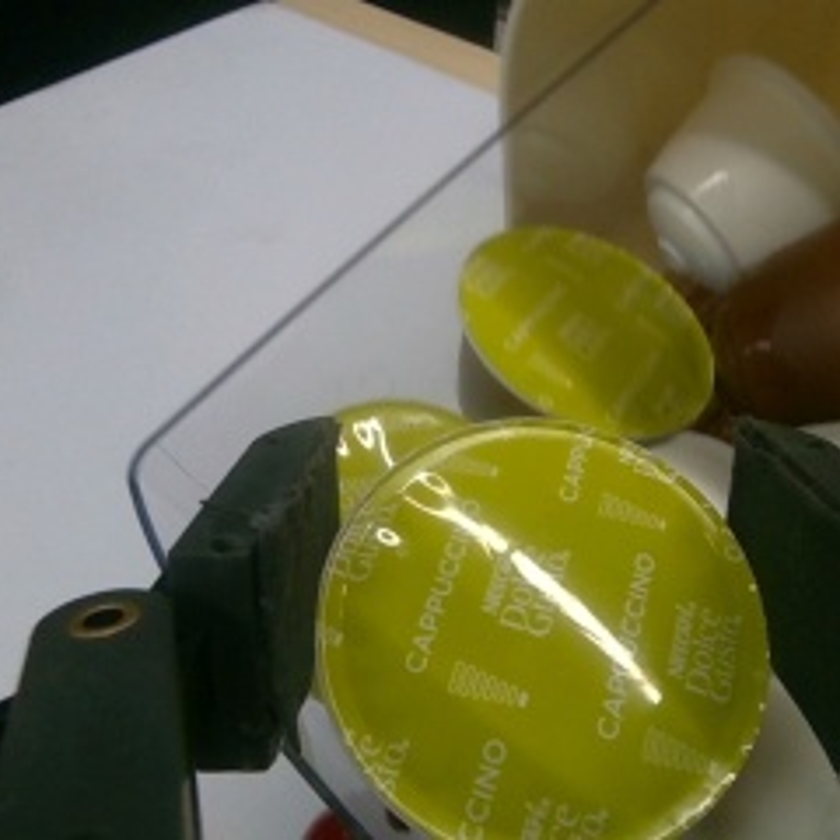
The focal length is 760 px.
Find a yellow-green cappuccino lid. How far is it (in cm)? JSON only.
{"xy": [544, 649], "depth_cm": 8.5}
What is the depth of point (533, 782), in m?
0.079
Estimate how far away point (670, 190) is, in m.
0.161
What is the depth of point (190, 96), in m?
0.471
